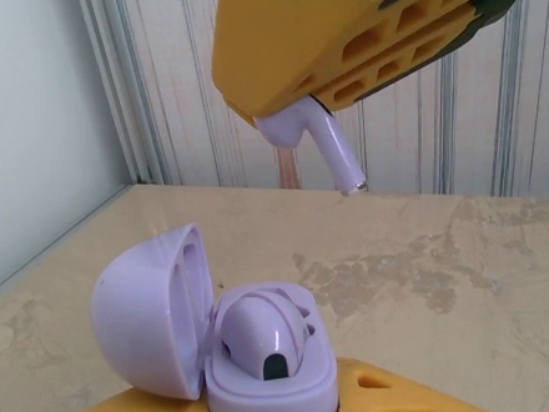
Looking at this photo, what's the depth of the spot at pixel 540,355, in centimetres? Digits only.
37.0
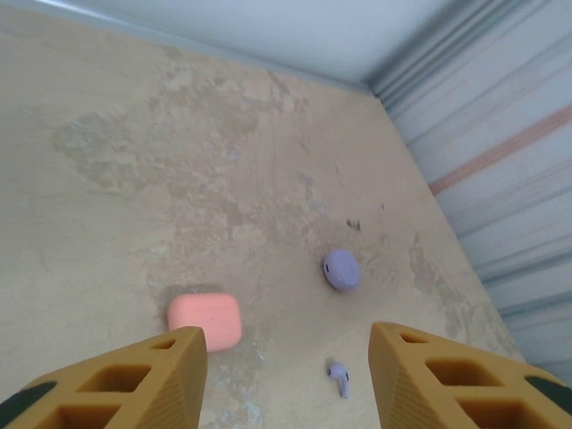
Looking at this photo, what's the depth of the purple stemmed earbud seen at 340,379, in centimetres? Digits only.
35.1
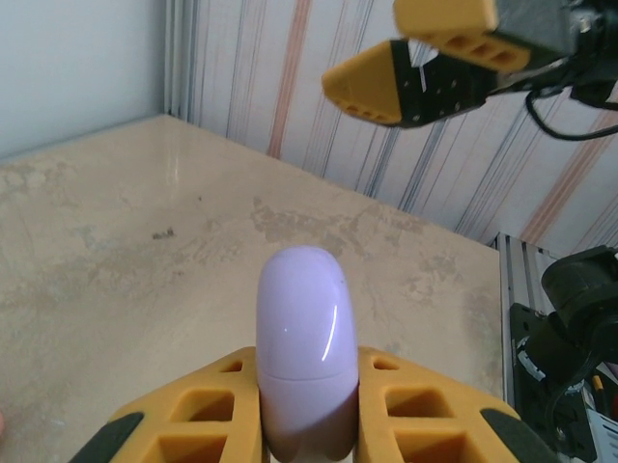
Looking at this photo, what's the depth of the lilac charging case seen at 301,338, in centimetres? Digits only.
6.8
